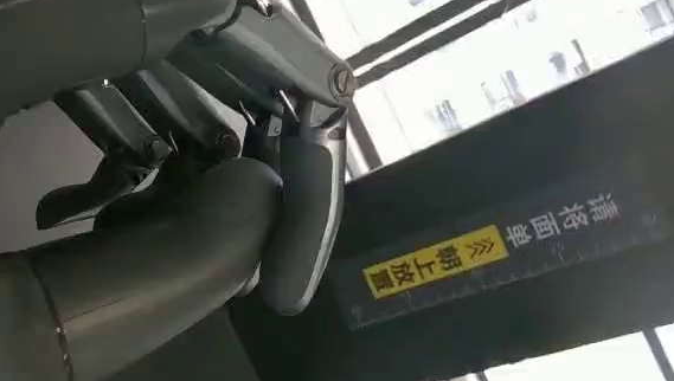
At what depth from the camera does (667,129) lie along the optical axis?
29.1 centimetres

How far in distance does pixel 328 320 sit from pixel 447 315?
0.297ft

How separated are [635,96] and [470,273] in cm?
14.7

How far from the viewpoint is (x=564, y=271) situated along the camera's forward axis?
32.5 cm

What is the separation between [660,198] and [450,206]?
12.0 centimetres

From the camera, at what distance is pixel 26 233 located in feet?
0.992

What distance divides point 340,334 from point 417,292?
0.236 ft

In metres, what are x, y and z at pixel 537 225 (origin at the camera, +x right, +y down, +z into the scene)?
(0.125, 0.022, 0.325)

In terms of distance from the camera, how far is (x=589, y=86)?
11.82 inches

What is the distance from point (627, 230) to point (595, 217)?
0.019 meters

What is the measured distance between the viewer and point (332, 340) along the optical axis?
1.295ft

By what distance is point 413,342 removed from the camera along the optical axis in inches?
14.60

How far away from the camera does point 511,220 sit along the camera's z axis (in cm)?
32.9

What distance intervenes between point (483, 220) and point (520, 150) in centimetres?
5.1

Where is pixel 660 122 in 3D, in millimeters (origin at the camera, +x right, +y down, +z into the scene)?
(184, -39, 292)

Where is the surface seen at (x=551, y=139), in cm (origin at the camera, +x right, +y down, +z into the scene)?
(13.0, -3.2, 31.2)

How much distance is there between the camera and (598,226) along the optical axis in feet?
1.027

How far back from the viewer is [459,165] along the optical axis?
33.4 centimetres
